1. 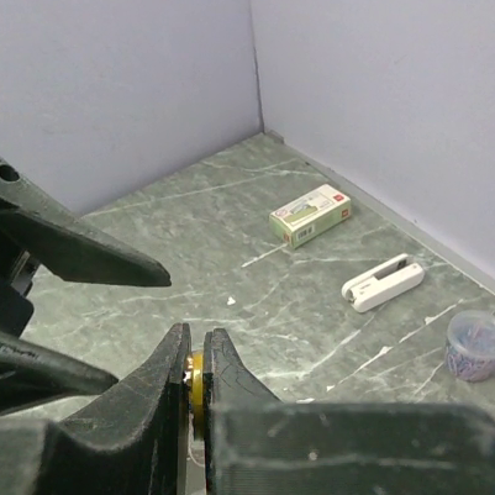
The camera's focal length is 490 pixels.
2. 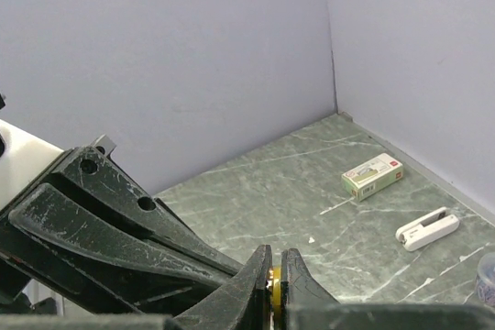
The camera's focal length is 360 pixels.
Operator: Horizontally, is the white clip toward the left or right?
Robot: right
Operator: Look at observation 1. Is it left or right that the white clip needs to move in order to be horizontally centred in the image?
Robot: left
